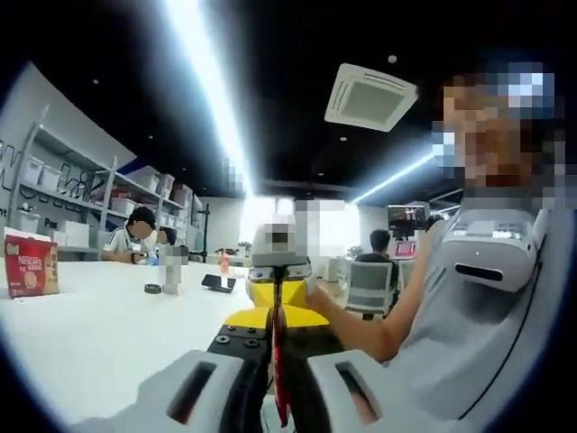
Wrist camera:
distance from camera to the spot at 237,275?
1409 mm.
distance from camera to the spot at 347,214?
5239 mm.
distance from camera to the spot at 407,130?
2155 mm.
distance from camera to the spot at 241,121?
2397 mm.
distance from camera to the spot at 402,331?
271 mm.
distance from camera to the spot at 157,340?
290 mm.
